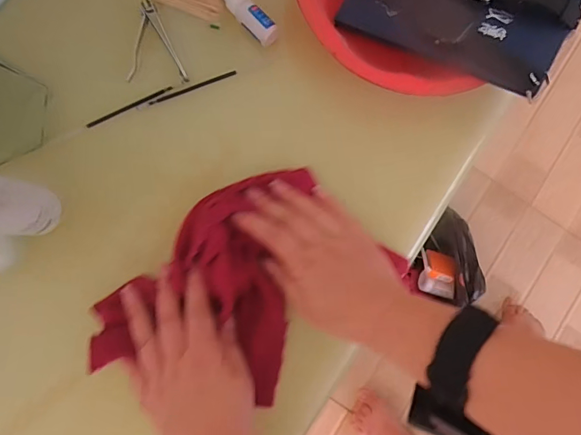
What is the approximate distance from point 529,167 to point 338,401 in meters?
0.673

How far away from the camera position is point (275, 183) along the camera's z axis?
0.372 m

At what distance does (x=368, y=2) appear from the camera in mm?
368

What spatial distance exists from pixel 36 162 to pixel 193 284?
232 mm

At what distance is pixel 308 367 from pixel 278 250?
114 millimetres

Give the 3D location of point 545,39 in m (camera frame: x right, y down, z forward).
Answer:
(0.203, -0.142, 0.333)

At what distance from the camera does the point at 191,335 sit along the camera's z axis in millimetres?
334

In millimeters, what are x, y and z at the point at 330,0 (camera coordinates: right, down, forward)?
(36, -191, 373)

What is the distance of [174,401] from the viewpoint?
1.043 ft

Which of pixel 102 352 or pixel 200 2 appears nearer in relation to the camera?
pixel 102 352

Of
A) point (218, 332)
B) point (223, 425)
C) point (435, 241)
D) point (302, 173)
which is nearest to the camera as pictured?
point (223, 425)

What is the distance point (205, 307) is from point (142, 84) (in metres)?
0.195

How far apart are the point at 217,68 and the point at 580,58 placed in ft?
3.274

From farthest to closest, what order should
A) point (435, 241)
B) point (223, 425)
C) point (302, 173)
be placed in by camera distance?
1. point (435, 241)
2. point (302, 173)
3. point (223, 425)

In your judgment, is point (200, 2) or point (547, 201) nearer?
point (200, 2)

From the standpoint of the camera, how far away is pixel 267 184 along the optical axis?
368 mm

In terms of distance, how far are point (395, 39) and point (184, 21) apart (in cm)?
18.2

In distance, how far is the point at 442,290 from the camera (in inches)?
34.39

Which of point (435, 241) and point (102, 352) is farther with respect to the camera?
point (435, 241)

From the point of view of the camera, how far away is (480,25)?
34.5 centimetres

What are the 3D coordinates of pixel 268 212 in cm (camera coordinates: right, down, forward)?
(-1.7, -0.4, 34.5)

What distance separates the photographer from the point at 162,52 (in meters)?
0.366

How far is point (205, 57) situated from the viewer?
1.239 feet
